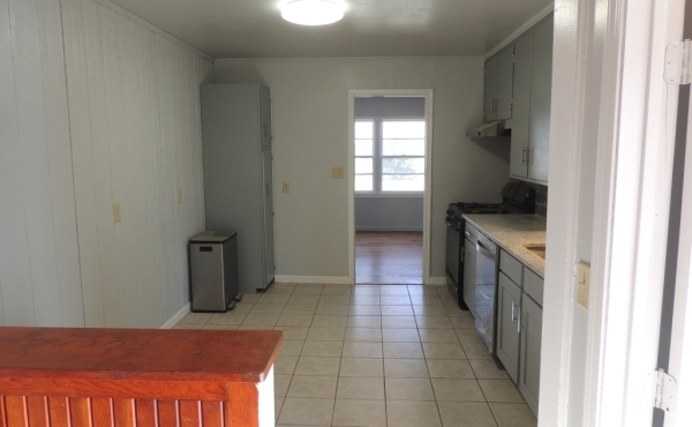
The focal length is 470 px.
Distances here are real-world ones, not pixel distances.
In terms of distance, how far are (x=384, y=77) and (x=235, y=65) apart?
1.52 metres

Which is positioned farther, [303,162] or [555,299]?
[303,162]

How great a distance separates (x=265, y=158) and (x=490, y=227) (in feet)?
7.65

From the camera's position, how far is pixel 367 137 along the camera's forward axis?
8.35 m

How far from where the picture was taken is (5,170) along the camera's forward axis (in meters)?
2.00

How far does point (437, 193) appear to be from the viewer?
4891 mm

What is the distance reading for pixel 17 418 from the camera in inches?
42.6

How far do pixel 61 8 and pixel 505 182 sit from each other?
13.1 ft

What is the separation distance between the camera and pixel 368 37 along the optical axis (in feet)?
12.7

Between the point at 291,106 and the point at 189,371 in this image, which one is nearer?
the point at 189,371

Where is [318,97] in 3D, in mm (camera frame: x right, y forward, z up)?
(-279, 4832, 1192)

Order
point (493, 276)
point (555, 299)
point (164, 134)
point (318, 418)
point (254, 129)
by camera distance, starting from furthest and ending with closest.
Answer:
point (254, 129), point (164, 134), point (493, 276), point (318, 418), point (555, 299)

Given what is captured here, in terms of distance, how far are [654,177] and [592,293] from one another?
0.28m

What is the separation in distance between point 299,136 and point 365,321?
2.04 m

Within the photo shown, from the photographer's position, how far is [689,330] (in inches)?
37.7

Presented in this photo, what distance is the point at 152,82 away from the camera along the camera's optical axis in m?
3.51

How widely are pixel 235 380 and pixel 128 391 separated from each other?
248 millimetres

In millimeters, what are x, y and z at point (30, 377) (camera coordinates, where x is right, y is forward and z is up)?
(-702, 1046, -366)

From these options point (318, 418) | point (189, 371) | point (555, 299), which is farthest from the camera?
point (318, 418)

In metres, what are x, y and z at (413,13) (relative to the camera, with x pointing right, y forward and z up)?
(0.45, 3.17, 1.35)

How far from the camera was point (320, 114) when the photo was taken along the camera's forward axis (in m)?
4.86

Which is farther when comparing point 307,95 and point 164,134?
point 307,95

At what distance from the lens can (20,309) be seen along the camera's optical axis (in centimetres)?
212
